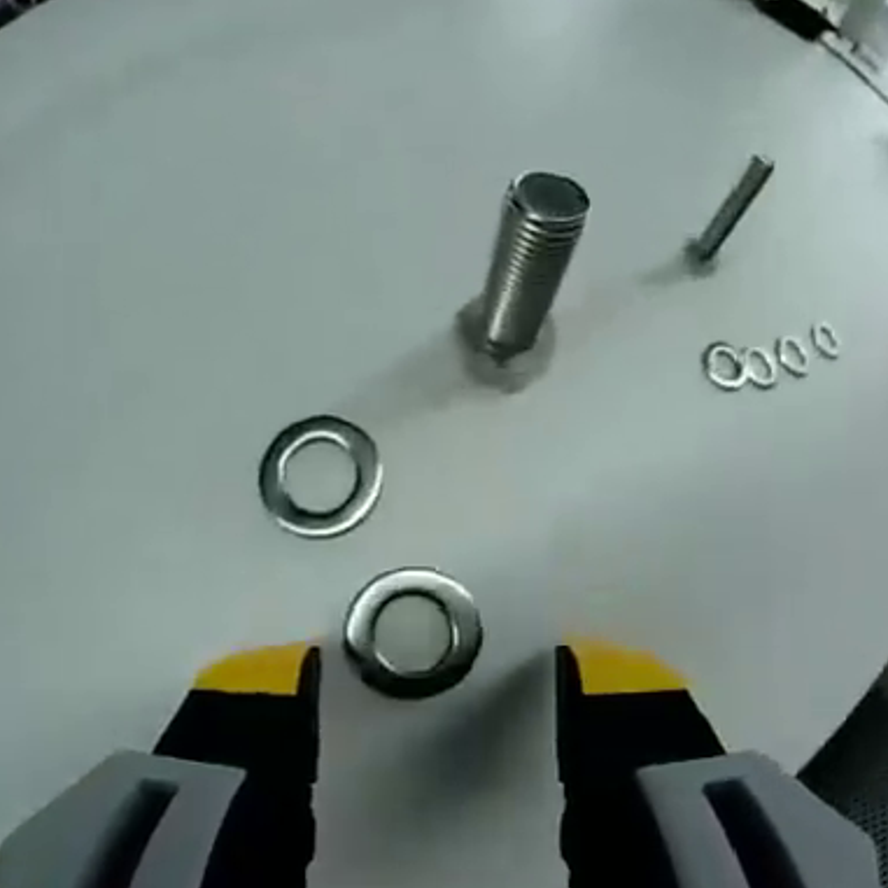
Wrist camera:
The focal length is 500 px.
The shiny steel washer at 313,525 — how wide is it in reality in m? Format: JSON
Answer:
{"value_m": 0.036}
